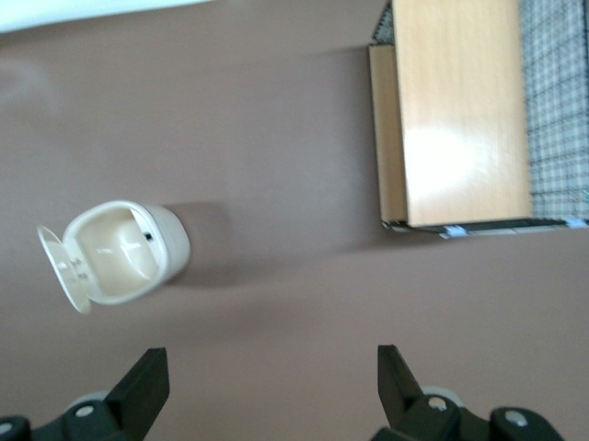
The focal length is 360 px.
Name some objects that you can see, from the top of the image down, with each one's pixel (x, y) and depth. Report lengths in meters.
1. light wooden box: [448, 93], 0.441 m
2. white mini trash bin: [116, 252], 0.564 m

